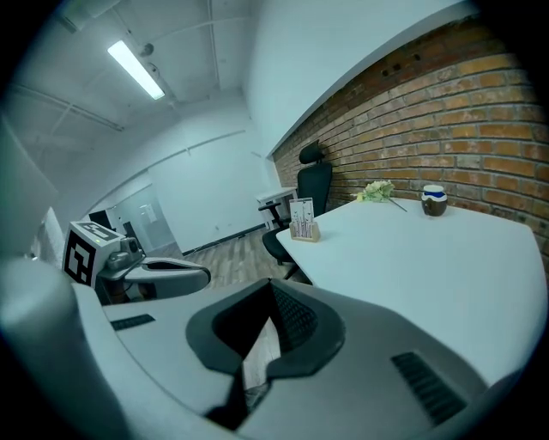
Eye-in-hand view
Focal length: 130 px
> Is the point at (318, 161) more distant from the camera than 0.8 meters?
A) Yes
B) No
A)
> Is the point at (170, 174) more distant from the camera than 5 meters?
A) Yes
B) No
B)
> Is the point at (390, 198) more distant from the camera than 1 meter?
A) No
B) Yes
A)
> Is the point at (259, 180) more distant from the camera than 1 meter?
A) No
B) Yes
B)
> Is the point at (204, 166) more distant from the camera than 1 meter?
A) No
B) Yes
B)
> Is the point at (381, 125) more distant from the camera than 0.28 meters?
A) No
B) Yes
B)
